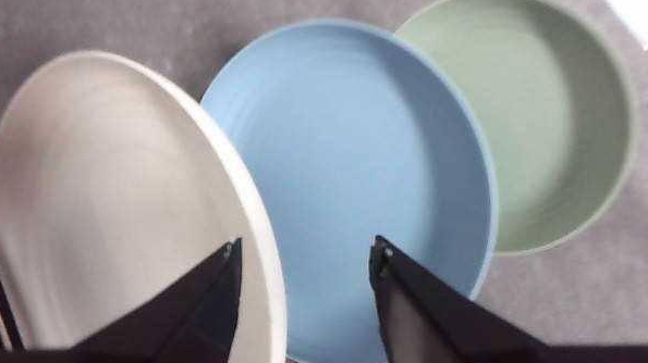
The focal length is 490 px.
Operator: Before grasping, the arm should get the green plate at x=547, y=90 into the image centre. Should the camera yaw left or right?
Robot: right
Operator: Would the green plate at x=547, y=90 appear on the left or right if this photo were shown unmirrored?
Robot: right
